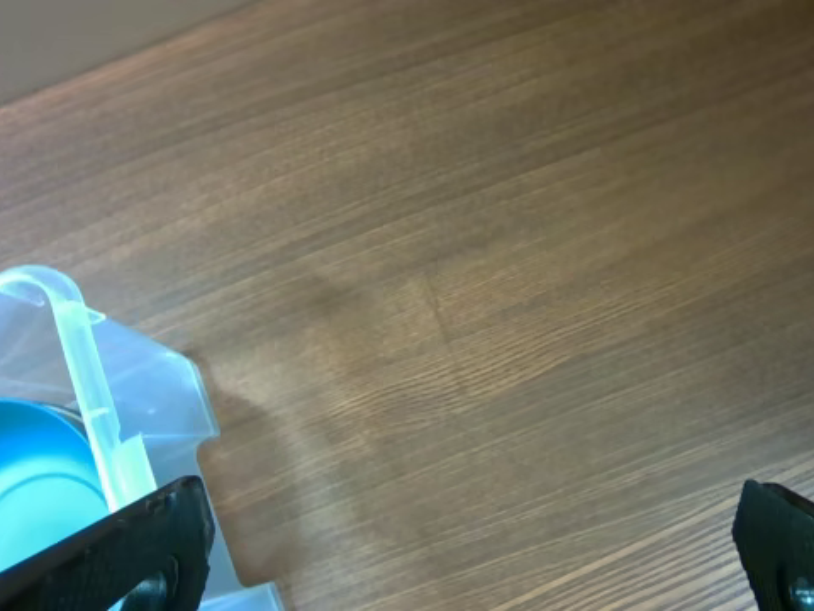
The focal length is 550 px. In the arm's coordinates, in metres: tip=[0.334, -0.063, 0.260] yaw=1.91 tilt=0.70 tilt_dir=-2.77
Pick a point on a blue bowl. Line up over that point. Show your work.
Blue bowl: pixel (26, 493)
Going straight down, the gripper lands at: (499, 470)
Error right in the image ~ -0.294 m
Error up in the image ~ -0.016 m
Image right, in the arm's axes = (cos(yaw), sin(yaw)) = (cos(1.91), sin(1.91)) = (-0.333, 0.943)
Image up, in the arm's axes = (-sin(yaw), cos(yaw)) = (-0.943, -0.333)
Move = error right * image right + error up * image up = -0.294 * (-0.333, 0.943) + (-0.016) * (-0.943, -0.333) = (0.113, -0.272) m
Goal = tip + move = (0.334, -0.063) + (0.113, -0.272) = (0.447, -0.335) m
Length of the move = sqrt(0.113**2 + (-0.272)**2) = 0.295 m
Lined up already (within 0.02 m)? 0.295 >= 0.02, so no
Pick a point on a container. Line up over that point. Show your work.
Container: pixel (41, 353)
Going straight down, the gripper lands at: (499, 470)
Error right in the image ~ -0.263 m
Error up in the image ~ 0.062 m
Image right, in the arm's axes = (cos(yaw), sin(yaw)) = (cos(1.91), sin(1.91)) = (-0.333, 0.943)
Image up, in the arm's axes = (-sin(yaw), cos(yaw)) = (-0.943, -0.333)
Move = error right * image right + error up * image up = -0.263 * (-0.333, 0.943) + 0.062 * (-0.943, -0.333) = (0.029, -0.269) m
Goal = tip + move = (0.334, -0.063) + (0.029, -0.269) = (0.363, -0.332) m
Length of the move = sqrt(0.029**2 + (-0.269)**2) = 0.271 m
Lined up already (within 0.02 m)? 0.271 >= 0.02, so no
